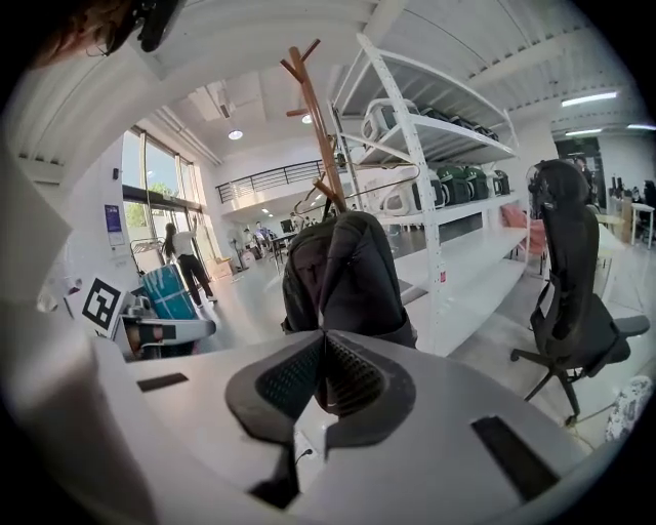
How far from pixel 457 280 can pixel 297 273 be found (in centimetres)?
82.3

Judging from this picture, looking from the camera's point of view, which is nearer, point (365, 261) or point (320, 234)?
point (365, 261)

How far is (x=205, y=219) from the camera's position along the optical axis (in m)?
5.147

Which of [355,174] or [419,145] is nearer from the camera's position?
[419,145]

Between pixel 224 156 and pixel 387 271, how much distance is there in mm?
7417

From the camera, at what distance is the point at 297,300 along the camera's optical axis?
38.8 centimetres

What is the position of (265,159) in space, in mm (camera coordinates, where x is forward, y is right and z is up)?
(5275, -2428, 3903)

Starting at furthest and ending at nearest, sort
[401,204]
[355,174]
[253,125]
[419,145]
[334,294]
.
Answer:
[253,125] → [355,174] → [401,204] → [419,145] → [334,294]

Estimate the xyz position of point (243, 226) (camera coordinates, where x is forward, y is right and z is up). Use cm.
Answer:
(564.5, -334.1, 126.7)

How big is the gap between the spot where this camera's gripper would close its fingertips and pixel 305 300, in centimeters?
29.3

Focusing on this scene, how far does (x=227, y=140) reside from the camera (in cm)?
454.4

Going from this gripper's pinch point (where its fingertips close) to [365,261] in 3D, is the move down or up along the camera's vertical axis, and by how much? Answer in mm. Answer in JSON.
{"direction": "up", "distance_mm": 45}

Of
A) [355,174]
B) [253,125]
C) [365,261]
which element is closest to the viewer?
[365,261]

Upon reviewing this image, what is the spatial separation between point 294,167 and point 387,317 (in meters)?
6.725

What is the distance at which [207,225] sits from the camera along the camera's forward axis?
17.023ft

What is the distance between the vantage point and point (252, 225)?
5.709 meters

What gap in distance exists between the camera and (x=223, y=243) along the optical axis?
5.421 metres

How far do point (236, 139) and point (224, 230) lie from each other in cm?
365.7

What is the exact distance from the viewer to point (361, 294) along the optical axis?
11.81 inches

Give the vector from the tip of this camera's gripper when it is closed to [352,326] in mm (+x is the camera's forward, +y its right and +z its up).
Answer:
(204, 60, -94)

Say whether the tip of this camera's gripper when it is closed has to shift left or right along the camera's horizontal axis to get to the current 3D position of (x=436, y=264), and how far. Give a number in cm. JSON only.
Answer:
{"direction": "right", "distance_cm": 46.9}

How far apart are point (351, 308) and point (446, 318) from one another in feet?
3.796

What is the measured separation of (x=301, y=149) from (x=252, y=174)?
7.312 ft

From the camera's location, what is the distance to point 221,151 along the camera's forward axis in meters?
4.695

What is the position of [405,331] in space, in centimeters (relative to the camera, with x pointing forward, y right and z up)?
(25.3, 14.5, -13.8)

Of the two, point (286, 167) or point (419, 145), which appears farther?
point (286, 167)

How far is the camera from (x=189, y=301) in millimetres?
1962
